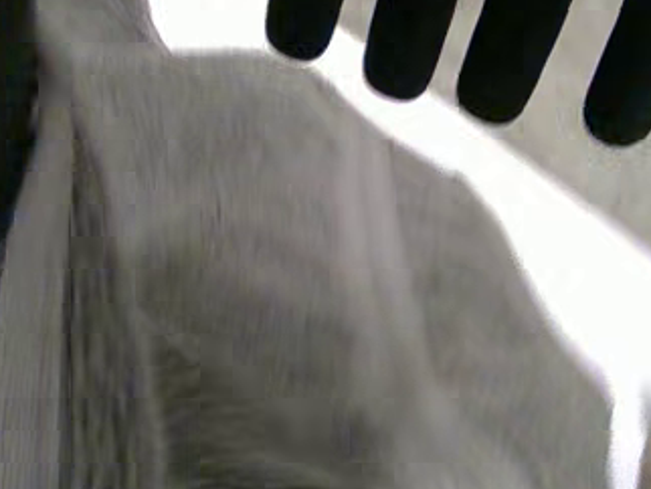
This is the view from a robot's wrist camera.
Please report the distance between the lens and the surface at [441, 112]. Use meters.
That's 0.58 meters.
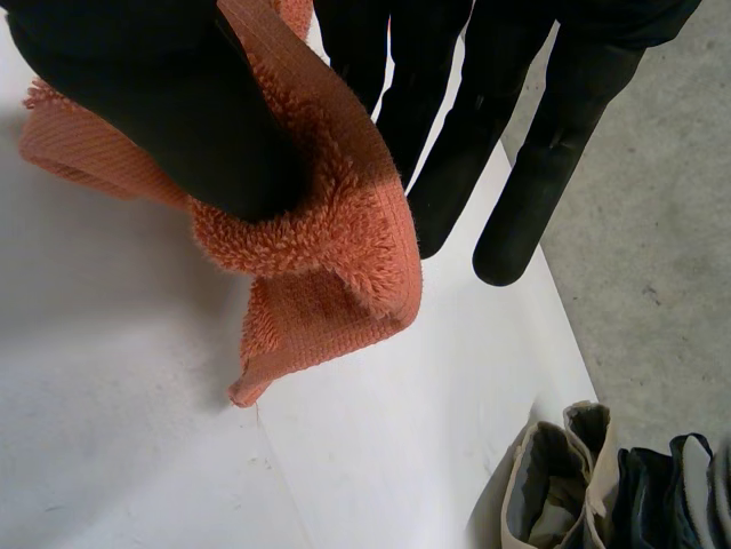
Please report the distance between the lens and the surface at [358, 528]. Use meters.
That's 0.19 meters.
